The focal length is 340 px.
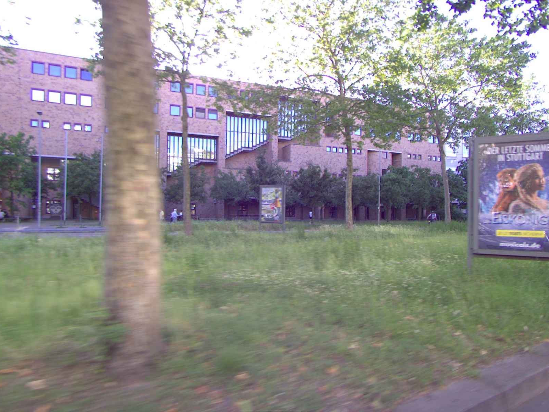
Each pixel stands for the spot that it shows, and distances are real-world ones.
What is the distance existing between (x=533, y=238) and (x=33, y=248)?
39.5 feet

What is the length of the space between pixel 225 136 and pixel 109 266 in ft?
162

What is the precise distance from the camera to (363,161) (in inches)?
2343

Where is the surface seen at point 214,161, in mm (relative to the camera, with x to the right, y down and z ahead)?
(-9600, -6877, 53914)

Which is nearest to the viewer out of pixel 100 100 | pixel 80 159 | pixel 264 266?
pixel 100 100

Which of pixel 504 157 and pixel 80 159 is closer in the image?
pixel 504 157

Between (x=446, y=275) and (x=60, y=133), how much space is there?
49.9 metres

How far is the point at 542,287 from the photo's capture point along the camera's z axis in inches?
192

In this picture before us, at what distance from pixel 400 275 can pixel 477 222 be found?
5.06 ft

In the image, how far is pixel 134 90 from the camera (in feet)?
7.88

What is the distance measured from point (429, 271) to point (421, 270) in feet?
0.76

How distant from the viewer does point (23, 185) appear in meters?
32.8

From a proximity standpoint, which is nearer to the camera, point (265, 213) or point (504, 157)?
point (504, 157)

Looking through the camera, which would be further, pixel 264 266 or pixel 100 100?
pixel 264 266

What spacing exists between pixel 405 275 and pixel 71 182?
1428 inches

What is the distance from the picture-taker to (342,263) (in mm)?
7103

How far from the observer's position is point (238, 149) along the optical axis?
53498mm

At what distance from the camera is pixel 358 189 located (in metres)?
40.0

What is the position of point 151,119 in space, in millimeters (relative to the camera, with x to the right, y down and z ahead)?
(-934, -625, 2565)

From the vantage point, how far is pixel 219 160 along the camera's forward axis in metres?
50.8

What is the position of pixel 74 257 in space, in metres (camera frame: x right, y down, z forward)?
(-5.28, 1.31, 8.89)

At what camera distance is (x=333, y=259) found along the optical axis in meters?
7.29

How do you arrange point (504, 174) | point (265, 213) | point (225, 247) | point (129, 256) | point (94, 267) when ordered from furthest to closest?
point (265, 213)
point (225, 247)
point (129, 256)
point (94, 267)
point (504, 174)
